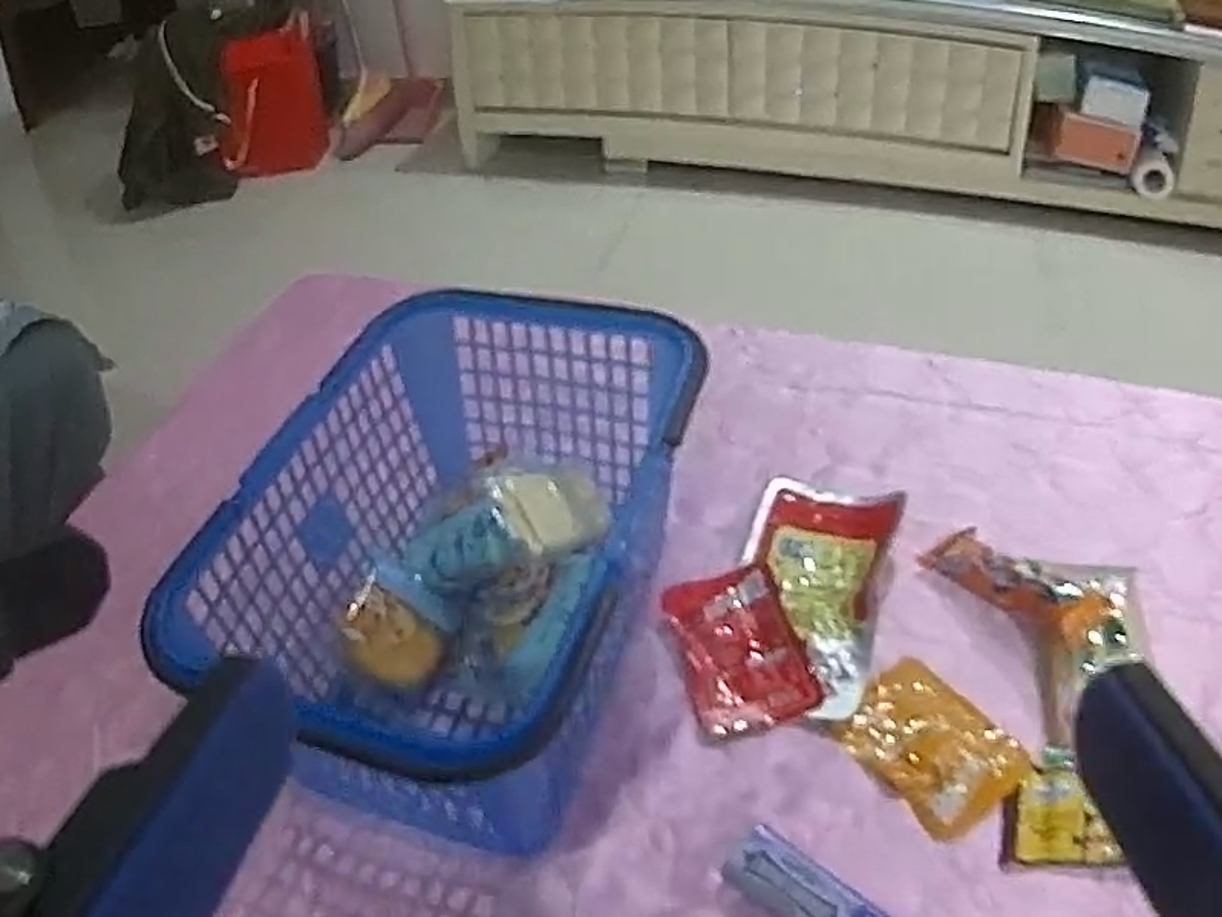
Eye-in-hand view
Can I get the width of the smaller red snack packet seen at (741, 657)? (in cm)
Approximately 5.6 cm.
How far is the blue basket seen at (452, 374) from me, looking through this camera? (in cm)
48.7 cm, roughly.
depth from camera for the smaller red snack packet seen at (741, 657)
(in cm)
It's roughly 42.8 cm from the lens.
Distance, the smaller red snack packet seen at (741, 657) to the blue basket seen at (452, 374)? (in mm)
Estimated: 210 mm.
